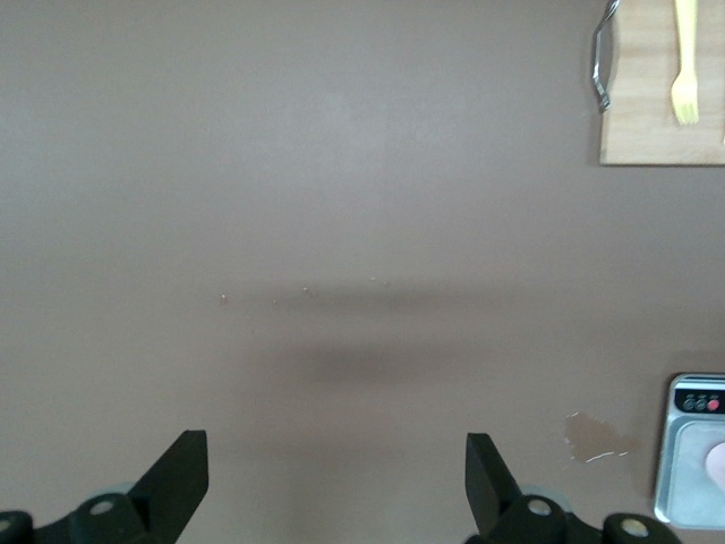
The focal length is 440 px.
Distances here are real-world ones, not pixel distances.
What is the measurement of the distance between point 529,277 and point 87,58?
580mm

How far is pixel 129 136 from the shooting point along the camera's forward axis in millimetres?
516

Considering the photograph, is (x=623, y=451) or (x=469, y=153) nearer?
(x=469, y=153)

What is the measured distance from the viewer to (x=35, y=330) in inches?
21.99

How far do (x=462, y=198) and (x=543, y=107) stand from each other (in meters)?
0.137

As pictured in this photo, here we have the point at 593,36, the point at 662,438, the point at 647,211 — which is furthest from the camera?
the point at 662,438

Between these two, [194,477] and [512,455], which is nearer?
[194,477]

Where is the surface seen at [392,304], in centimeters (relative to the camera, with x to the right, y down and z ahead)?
(3.3, 3.4, 54.5)

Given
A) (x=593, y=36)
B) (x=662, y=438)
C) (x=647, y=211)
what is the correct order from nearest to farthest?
(x=593, y=36)
(x=647, y=211)
(x=662, y=438)

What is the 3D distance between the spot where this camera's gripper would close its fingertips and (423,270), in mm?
388

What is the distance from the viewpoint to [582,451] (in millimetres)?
574

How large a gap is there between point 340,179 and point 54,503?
590 mm

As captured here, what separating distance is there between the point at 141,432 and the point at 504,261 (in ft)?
1.713

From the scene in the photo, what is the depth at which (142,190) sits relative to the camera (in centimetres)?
52.6

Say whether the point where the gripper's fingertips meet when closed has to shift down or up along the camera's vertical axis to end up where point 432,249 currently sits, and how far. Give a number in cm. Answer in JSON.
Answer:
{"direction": "up", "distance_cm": 9.5}

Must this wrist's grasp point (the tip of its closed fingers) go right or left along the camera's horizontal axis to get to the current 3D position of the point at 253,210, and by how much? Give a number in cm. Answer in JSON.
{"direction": "left", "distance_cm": 12.5}

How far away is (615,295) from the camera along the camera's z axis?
538mm

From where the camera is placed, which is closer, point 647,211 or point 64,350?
point 647,211

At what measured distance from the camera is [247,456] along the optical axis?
0.583 metres

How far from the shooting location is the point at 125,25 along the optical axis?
19.48 inches

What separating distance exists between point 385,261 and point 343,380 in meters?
0.163

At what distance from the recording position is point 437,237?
53.0 centimetres

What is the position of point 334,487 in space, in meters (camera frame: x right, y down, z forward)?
(-0.042, 0.284, 0.589)

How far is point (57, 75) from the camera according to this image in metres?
0.505

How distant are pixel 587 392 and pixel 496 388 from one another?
117 millimetres

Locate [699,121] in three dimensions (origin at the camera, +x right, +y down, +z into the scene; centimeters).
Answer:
(37.4, -17.4, 48.8)

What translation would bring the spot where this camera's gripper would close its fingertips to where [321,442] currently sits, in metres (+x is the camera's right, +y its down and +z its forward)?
(-0.049, 0.156, 0.414)
